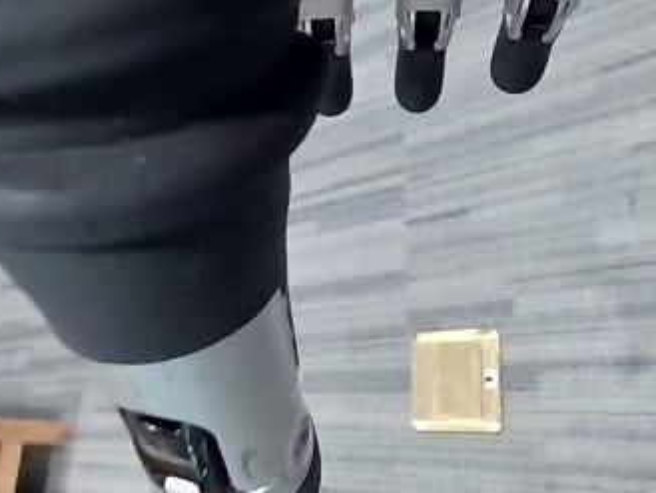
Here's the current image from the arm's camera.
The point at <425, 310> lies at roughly 30.6 inches from the camera.
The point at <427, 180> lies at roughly 32.2 inches from the camera.
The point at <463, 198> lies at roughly 30.6 inches from the camera.
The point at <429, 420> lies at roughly 29.4 inches from the camera.
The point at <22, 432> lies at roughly 43.7 inches from the camera.
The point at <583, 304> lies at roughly 26.0 inches from the camera.
